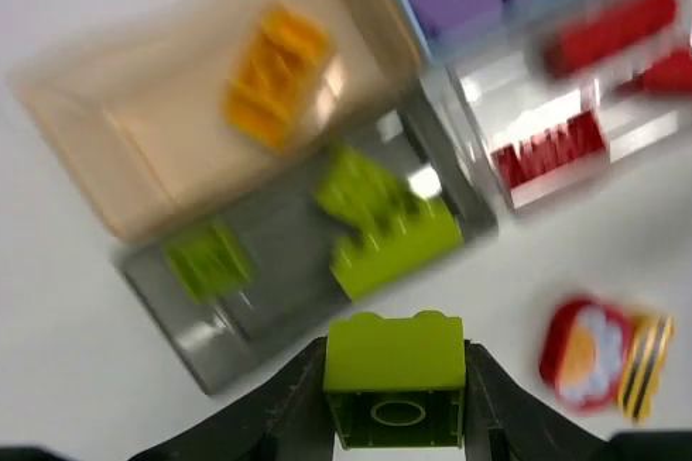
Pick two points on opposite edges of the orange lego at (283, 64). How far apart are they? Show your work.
True span ≈ 6.3 cm
Endpoints: (247, 136), (306, 20)
Apparent span = sqrt((306 - 247)^2 + (136 - 20)^2) = 130 px
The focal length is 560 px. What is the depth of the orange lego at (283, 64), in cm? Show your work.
Depth = focal length * true span / apparent span = 560 * 6.3 / 130 = 27.1 cm
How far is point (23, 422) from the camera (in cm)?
32.0
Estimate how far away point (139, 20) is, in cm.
29.3
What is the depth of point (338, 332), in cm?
13.0
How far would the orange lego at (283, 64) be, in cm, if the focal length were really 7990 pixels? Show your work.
Depth = focal length * true span / apparent span = 7990 * 6.3 / 130 = 387.2 cm
